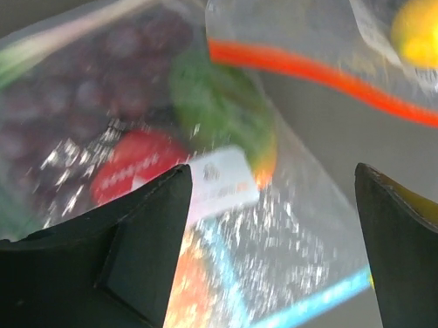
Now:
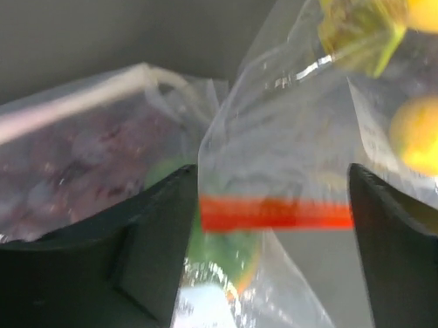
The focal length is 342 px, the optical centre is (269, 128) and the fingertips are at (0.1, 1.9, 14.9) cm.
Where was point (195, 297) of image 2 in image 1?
[220, 162]
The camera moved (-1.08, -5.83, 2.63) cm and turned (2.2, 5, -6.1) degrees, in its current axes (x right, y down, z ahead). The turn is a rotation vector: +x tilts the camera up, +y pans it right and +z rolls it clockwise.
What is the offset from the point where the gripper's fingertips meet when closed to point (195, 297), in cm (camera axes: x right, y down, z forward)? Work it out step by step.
Same point in image 1: (220, 162)
Lens distortion: small
With the camera's turn undone = (220, 162) rotated by (-2.2, -5, 6.1) degrees = (185, 169)
Shift in y = 169 − 297 = -128 px
Pixels from centre = 169 − 128 = 41 px
Depth = (focal length × move down − pixels from centre × move ahead) / shift = (342 × (-5.83) − 41 × 2.63) / (-128) = (-1993.86 − 107.83) / (-128) = -2101.69 / (-128) = 16.4 cm
Right of the camera = (x − centre x) × depth / focal length = (195 − 269) × 16.4 / 342 = -3.5 cm
Down from the camera = (y − centre y) × depth / focal length = (297 − 128) × 16.4 / 342 = 8.1 cm
Offset = (right, down, depth) − fingertips = (-3.5, 8.1, 16.4) − (0.1, 1.9, 14.9) = (-3.6, 6.2, 1.5) cm
Between the fingers? no
